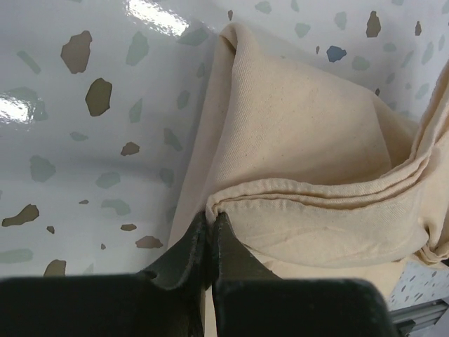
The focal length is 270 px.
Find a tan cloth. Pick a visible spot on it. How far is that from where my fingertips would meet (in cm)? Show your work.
Where the fingertips would meet: pixel (213, 216), depth: about 14.8 cm
Tan cloth: pixel (281, 165), depth: about 16.3 cm
Forward = object depth - fingertip depth = 16.3 - 14.8 = 1.5 cm
Right of the fingertips: about 3.9 cm
Down from the fingertips: about -2.8 cm
Distance = sqrt(forward^2 + right^2 + down^2) = sqrt(1.5^2 + 3.9^2 + (-2.8)^2) = 5.0 cm
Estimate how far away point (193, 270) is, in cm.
7.7
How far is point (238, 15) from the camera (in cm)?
15.7
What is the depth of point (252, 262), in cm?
8.2
